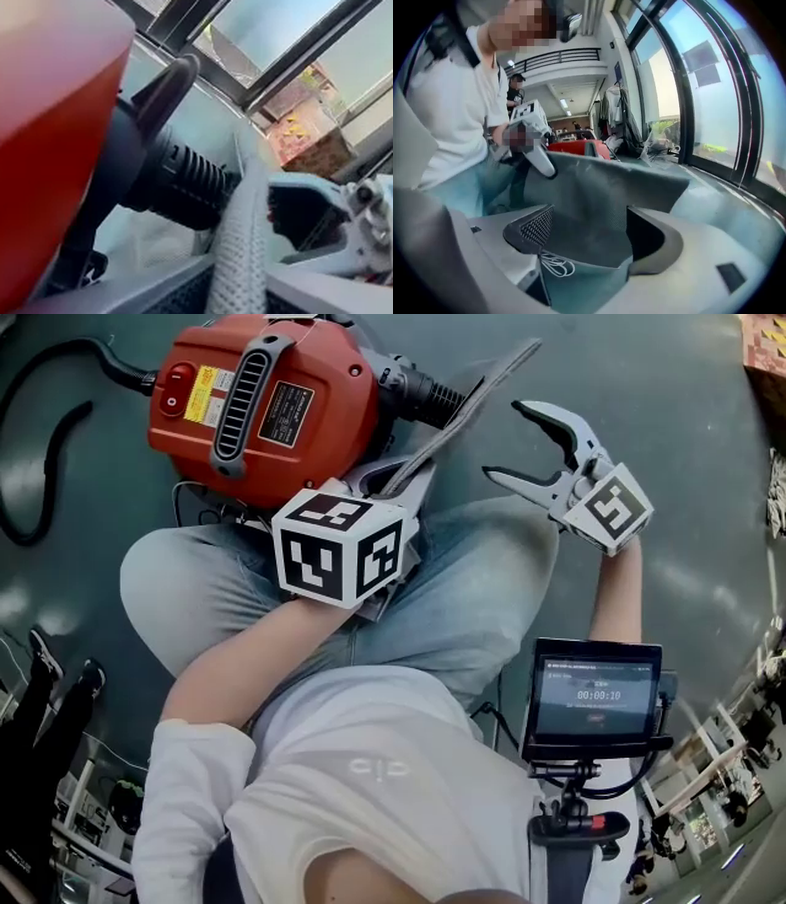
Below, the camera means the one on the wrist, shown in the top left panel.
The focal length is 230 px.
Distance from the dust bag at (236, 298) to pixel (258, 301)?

0.8 centimetres.

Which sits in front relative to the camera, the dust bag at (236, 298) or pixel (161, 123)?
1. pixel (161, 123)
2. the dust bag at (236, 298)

2.

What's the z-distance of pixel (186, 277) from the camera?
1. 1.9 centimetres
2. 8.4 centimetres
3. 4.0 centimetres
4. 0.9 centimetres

2.

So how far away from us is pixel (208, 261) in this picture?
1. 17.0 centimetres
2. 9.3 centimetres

2.

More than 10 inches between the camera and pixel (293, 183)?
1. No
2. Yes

1.

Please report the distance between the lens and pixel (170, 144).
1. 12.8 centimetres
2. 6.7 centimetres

1.

